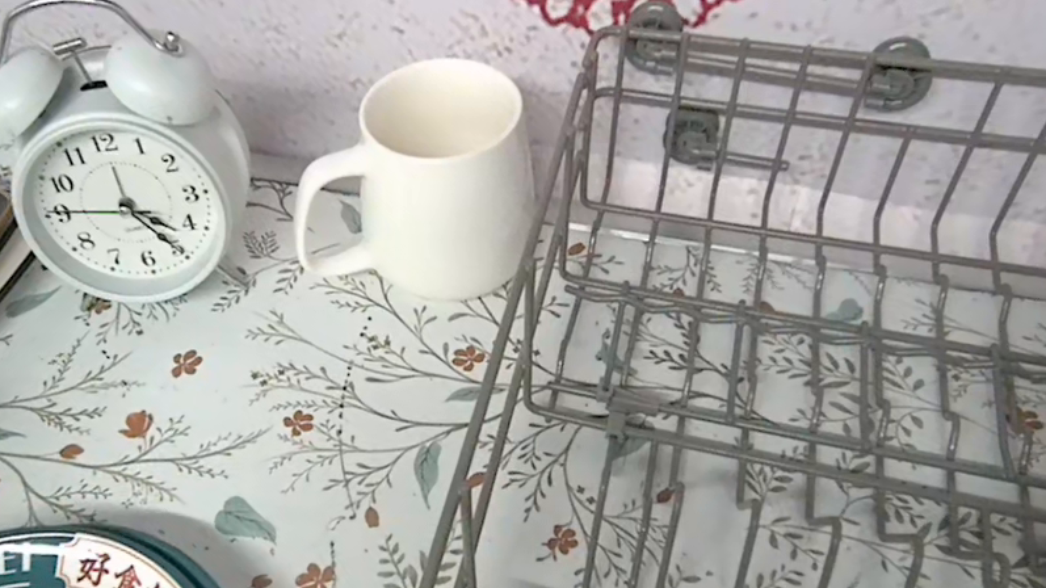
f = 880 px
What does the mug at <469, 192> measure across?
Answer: It's about 10.2 centimeters across.
